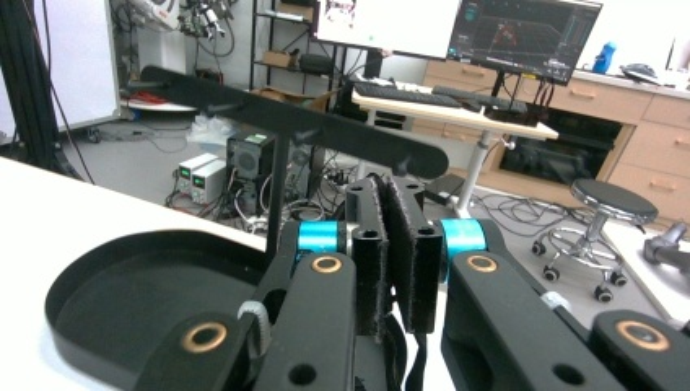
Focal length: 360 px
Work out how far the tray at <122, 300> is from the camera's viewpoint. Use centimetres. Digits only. 31.2
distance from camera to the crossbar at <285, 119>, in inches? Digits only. 10.0
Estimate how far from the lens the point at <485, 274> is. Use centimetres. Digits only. 6.4
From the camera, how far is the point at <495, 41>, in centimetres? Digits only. 155.8
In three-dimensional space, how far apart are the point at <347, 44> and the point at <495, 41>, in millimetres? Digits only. 656
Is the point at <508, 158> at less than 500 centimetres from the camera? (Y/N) Y
